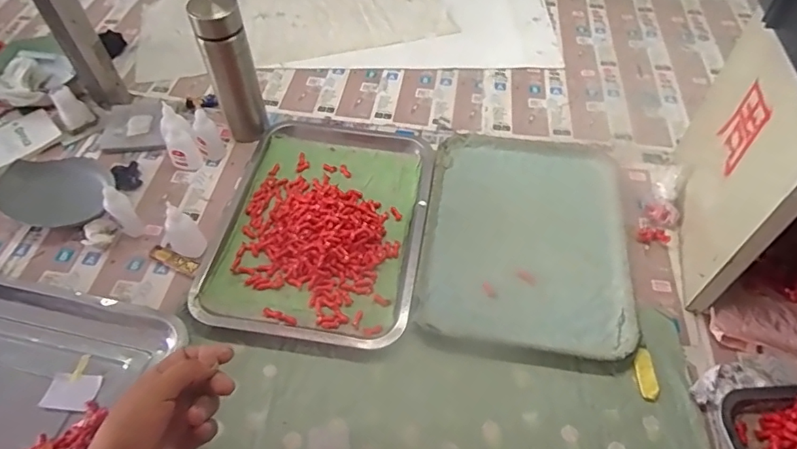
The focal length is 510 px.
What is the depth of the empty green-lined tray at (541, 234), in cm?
69.4
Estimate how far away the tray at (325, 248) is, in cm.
68.9
